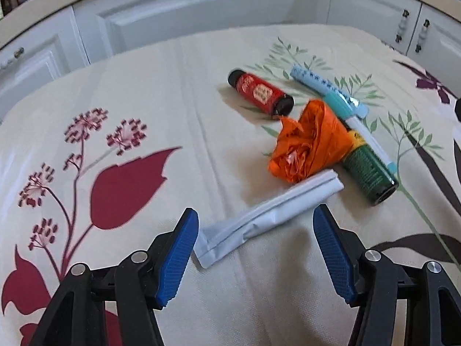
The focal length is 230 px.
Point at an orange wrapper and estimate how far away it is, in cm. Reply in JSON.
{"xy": [312, 143], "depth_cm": 13.1}
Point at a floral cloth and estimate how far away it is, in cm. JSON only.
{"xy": [97, 163], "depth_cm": 15.3}
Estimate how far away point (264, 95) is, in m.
0.18
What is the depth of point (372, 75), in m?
0.26
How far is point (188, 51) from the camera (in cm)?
28.1
